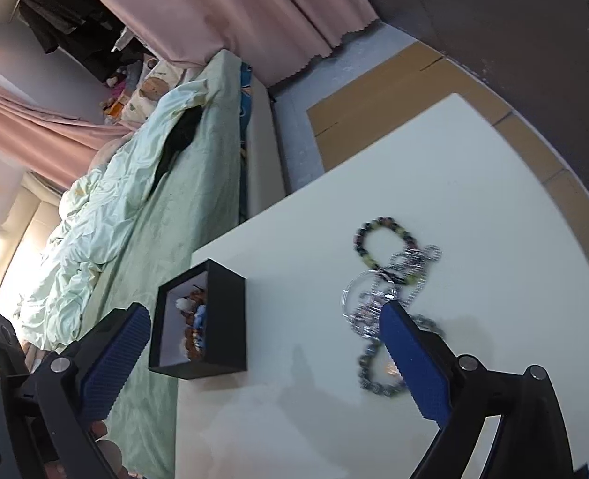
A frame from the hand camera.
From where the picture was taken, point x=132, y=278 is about 583 millimetres away.
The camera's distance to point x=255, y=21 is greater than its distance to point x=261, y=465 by 980 millimetres.
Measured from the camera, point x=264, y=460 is 213 millimetres away.
